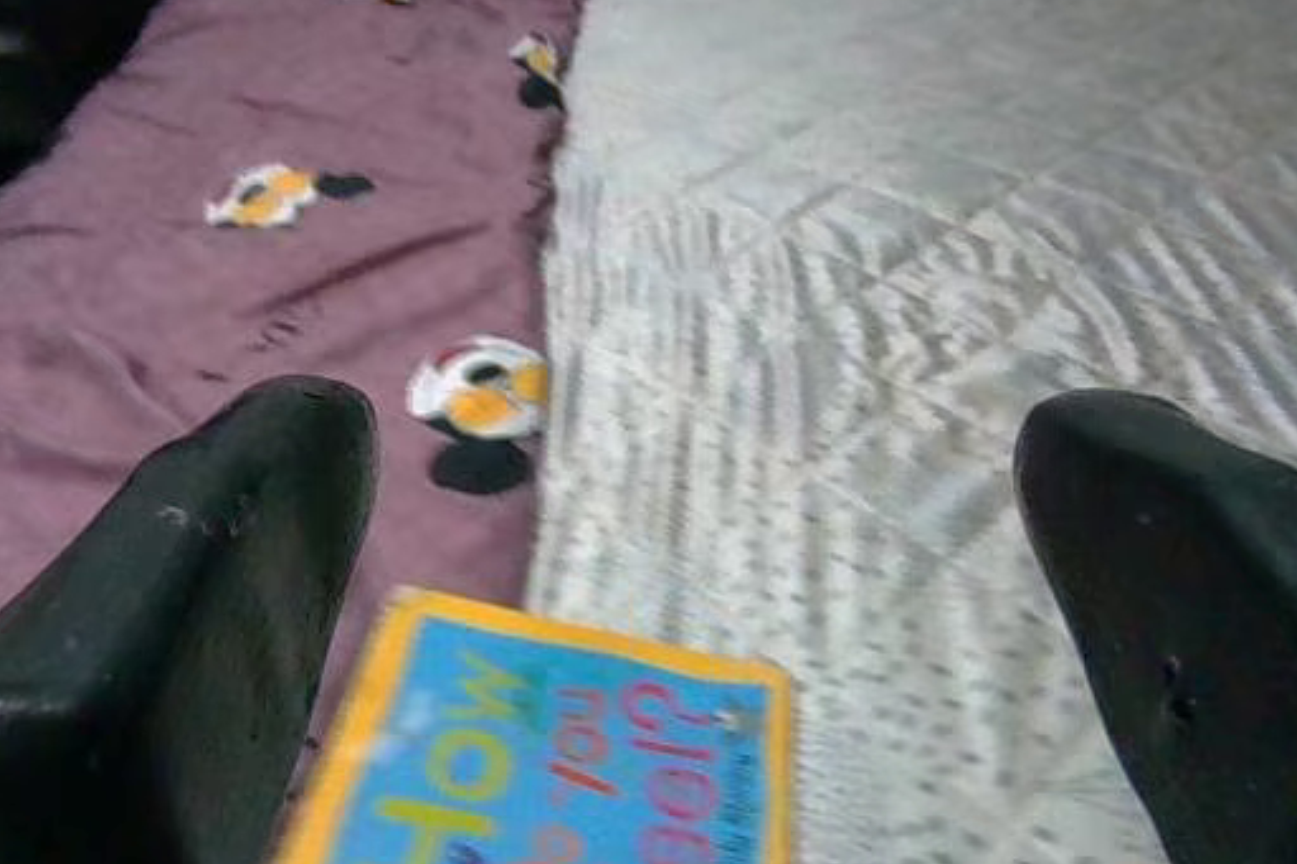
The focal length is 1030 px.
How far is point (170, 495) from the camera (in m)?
0.071
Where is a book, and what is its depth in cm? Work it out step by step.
Pixel: (540, 829)
Endpoints: (310, 786), (791, 786)
Span in pixels = 791 − 310 = 481 px
True span ≈ 18.9 cm
Depth = focal length × true span ÷ span in pixels = 1030 × 18.9 ÷ 481 = 40.5 cm
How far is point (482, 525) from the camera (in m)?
0.520
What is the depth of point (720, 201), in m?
0.796
